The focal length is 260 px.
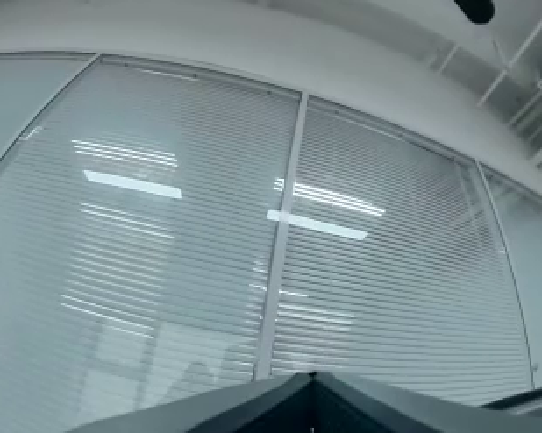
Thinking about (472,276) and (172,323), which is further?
(472,276)

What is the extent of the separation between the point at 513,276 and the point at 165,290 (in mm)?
1417

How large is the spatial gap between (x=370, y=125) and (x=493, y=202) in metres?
0.809

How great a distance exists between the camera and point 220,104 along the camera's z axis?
45.91 inches

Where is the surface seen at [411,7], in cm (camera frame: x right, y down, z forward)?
(95.7, -160.1, 154.8)

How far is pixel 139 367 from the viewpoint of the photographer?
22.64 inches

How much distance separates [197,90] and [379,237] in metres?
1.041

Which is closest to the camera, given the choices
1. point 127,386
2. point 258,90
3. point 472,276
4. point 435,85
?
point 127,386

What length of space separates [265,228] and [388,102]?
1.196 metres

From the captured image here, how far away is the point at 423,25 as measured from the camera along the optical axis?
5.260 feet

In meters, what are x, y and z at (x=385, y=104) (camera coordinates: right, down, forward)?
(0.651, -0.686, 1.432)

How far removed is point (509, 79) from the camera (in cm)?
167.8

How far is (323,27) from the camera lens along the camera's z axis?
77.01 inches

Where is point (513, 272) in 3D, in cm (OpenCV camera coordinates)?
(112.2, 24.2, 90.4)

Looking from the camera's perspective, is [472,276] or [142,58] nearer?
[472,276]

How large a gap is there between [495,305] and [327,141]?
40.03 inches

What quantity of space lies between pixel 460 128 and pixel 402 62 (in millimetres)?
825

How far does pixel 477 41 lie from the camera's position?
1.539 meters

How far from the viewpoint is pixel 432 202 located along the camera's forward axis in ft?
3.448

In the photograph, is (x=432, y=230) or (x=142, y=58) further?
(x=142, y=58)

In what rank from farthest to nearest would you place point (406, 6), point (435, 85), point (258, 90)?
point (435, 85) → point (406, 6) → point (258, 90)

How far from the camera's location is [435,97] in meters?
1.683

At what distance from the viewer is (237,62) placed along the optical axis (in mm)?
1392
